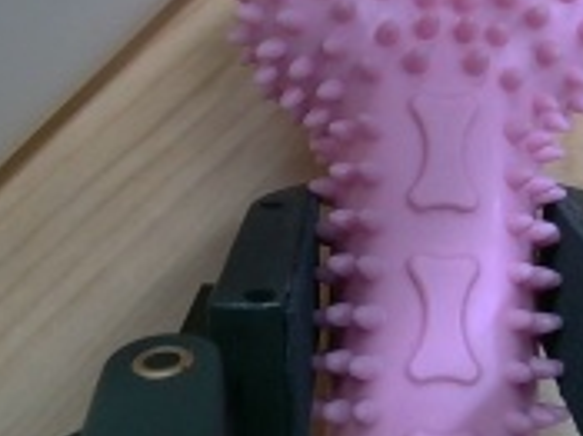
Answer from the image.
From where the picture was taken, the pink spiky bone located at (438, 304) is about 0.076 m away.
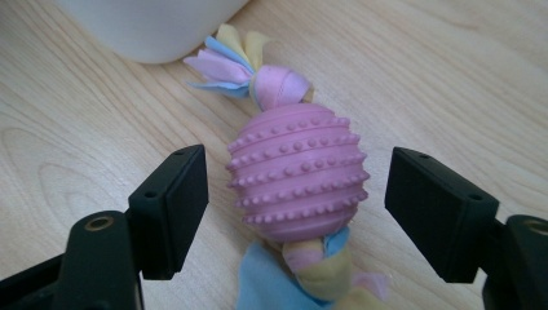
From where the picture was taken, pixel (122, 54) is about 0.141 m away.
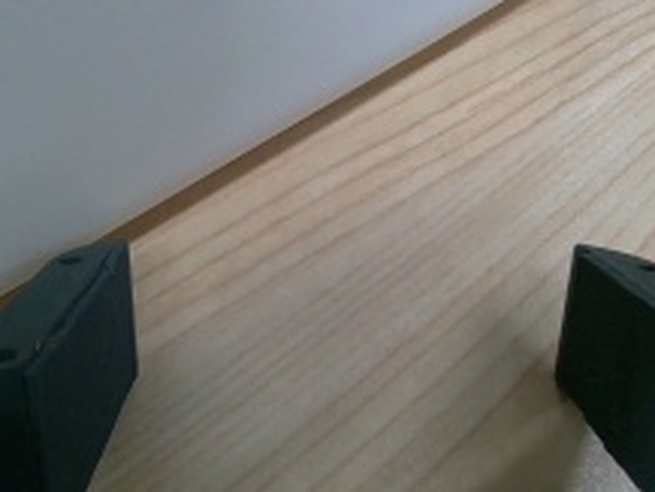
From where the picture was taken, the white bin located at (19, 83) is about 0.066 m away.
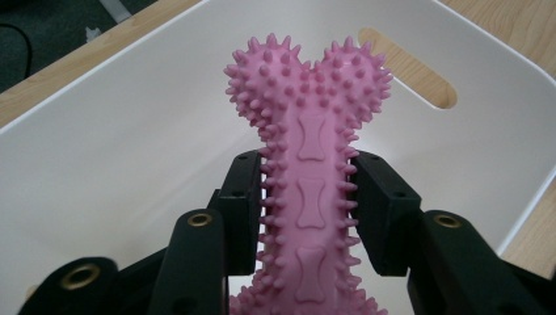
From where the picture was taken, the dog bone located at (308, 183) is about 0.079 m away.
